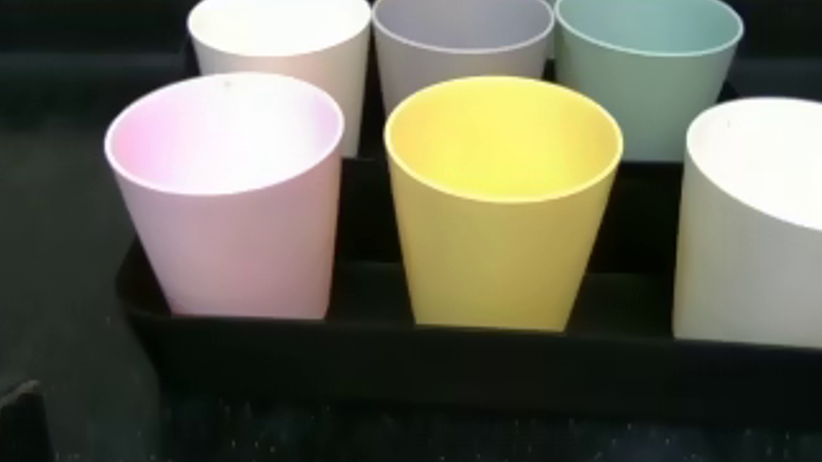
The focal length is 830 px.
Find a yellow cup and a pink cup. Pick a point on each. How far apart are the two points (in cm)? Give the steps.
Yellow cup: at (499, 202), depth ≈ 24.4 cm
Pink cup: at (225, 197), depth ≈ 25.0 cm
Gap in the image plane ≈ 8.2 cm
Depth gap = 25.0 - 24.4 = 0.6 cm
Total distance = √(gap in the image plane² + depth gap²) = √(8.2² + 0.6²) = 8.2 cm
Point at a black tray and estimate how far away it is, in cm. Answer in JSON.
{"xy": [442, 361], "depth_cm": 27.2}
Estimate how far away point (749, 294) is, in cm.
25.6
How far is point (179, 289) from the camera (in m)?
0.281
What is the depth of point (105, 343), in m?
0.319
